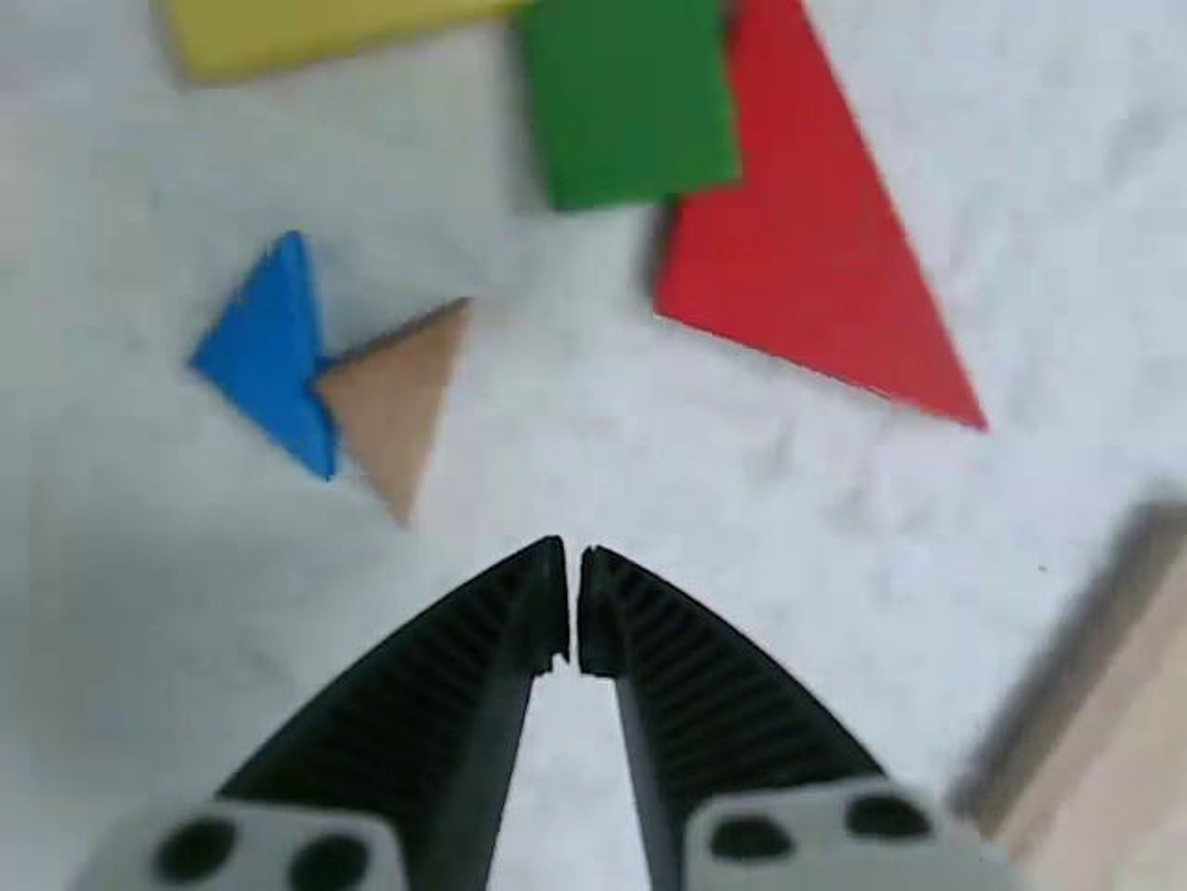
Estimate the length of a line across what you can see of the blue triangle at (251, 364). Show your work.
Actual size ≈ 2.6 cm
Edges: (198, 373), (325, 352)
Apparent size = √((325 − 198)² + (373 − 352)²) = 129 px
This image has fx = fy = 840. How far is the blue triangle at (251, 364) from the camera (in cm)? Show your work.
Depth = focal length × actual size / apparent size = 840 × 2.6 / 129 = 16.9 cm
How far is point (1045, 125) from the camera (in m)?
0.175
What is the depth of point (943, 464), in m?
0.186
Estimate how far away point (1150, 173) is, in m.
0.177
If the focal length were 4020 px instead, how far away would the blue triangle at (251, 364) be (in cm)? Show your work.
Depth = focal length × actual size / apparent size = 4020 × 2.6 / 129 = 81.0 cm
